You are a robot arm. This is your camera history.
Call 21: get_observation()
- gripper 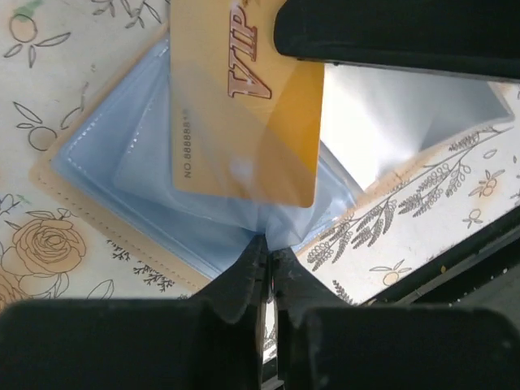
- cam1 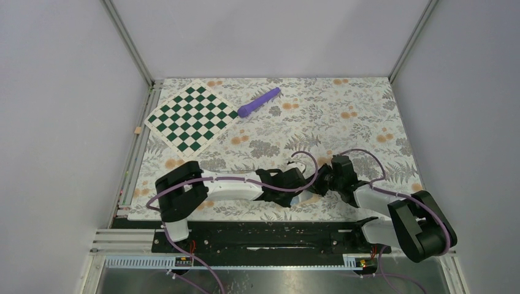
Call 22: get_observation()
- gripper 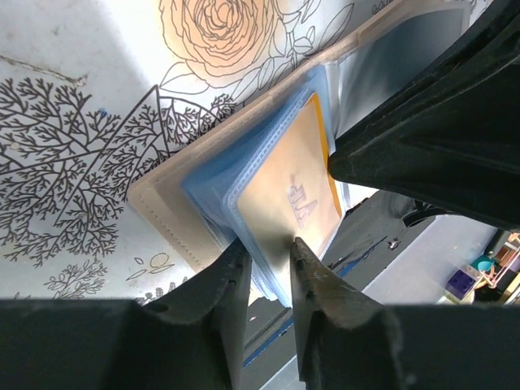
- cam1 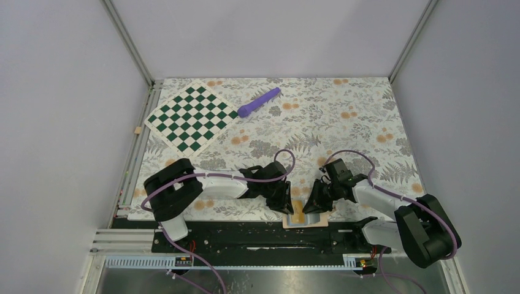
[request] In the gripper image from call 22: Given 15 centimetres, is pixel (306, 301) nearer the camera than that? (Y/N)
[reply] Y.
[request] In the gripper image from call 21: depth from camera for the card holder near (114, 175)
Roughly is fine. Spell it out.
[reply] Fourteen centimetres.
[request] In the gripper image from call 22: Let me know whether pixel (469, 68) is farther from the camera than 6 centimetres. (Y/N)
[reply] Y.
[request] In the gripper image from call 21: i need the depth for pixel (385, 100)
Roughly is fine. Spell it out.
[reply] Fourteen centimetres.
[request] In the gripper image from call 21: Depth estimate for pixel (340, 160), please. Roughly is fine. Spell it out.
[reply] Fifteen centimetres.
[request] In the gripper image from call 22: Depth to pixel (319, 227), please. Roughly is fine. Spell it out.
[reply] Sixteen centimetres.
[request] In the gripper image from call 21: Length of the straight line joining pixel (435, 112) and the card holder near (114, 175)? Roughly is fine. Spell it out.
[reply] Thirteen centimetres.
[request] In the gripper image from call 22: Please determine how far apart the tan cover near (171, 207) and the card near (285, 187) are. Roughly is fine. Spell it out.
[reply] Four centimetres.
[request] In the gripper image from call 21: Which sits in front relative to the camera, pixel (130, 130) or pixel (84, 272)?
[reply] Pixel (130, 130).
